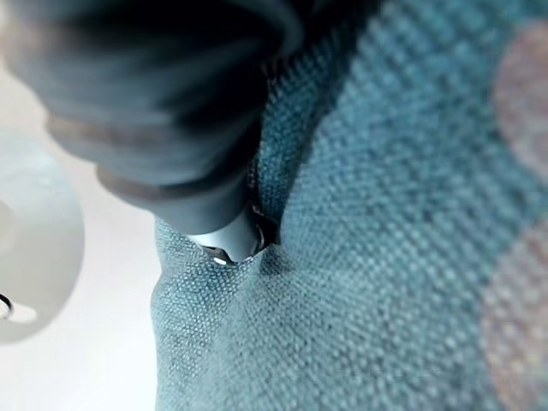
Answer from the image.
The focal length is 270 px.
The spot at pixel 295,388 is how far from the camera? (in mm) 85
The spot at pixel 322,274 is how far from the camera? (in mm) 79
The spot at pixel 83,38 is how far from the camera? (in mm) 35
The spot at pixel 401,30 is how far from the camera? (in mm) 50
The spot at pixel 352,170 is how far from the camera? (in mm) 68
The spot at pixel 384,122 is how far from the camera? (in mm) 60
